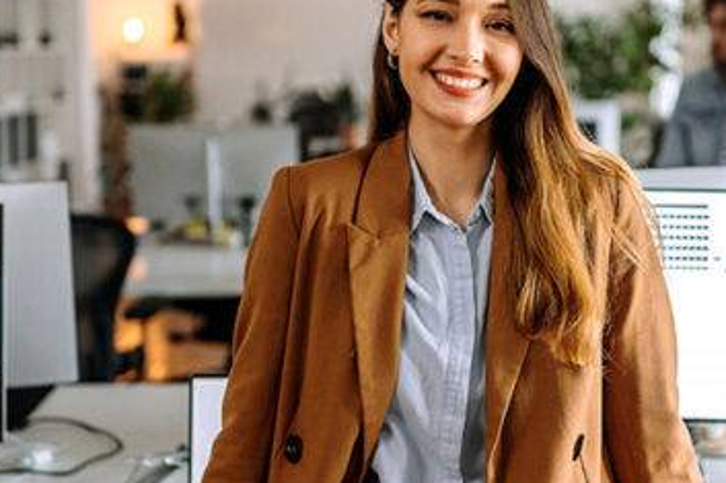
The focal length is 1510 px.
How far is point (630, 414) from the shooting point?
1.51 meters

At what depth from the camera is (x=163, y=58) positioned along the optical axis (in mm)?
15238

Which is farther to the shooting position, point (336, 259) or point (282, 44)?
point (282, 44)

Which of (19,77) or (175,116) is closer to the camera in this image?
(19,77)

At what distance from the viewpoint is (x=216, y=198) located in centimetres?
584

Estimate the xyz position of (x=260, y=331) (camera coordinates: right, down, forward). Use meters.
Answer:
(-0.10, 0.09, 1.51)

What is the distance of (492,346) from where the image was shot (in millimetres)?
1472

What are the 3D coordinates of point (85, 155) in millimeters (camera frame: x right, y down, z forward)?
(-2044, -632, 11341)

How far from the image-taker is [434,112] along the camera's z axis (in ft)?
4.96

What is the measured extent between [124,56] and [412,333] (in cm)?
1411

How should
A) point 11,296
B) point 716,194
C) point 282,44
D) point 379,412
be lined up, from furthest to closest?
point 282,44 → point 11,296 → point 716,194 → point 379,412

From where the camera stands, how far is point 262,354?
151 centimetres

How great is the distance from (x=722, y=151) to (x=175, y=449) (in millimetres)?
2837

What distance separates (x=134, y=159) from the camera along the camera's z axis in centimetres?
597

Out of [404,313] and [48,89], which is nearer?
[404,313]

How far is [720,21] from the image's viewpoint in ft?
16.3

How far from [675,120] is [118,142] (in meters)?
10.2

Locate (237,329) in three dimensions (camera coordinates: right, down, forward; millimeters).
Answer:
(-128, 91, 1557)

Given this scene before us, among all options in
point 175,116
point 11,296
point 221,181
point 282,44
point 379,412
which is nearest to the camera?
point 379,412

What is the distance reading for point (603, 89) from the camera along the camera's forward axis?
8.65m

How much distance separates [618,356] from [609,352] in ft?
0.04

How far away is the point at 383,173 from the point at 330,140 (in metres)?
6.06

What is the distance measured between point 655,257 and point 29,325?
1410 millimetres
